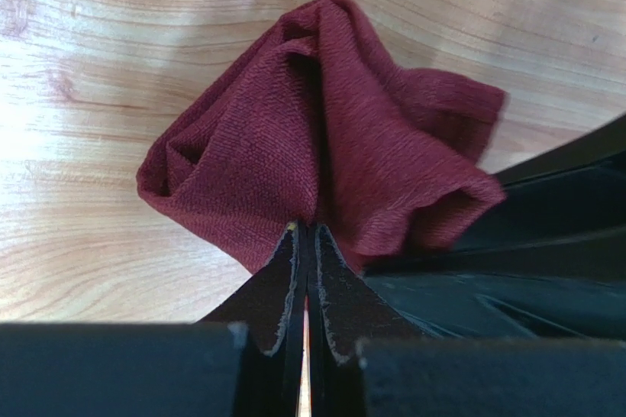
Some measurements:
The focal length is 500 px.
<question>What about the cloth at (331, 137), within 2 cm of the jaw tips? Reply YES or NO.</question>
<answer>NO</answer>
